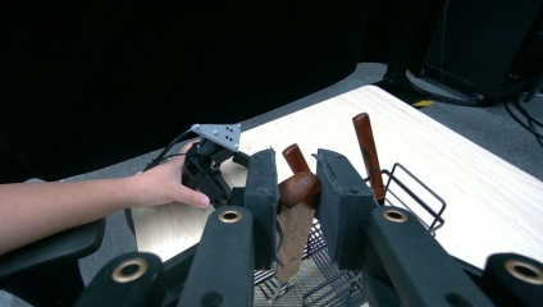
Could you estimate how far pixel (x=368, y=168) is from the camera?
Pixel (x=368, y=168) sits about 11.6 inches away.

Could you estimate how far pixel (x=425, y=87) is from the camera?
Pixel (x=425, y=87) sits about 68.1 inches away.

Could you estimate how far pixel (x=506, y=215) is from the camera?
Pixel (x=506, y=215) sits about 15.7 inches away.

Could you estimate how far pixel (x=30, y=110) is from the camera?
Pixel (x=30, y=110) sits about 31.4 inches away.

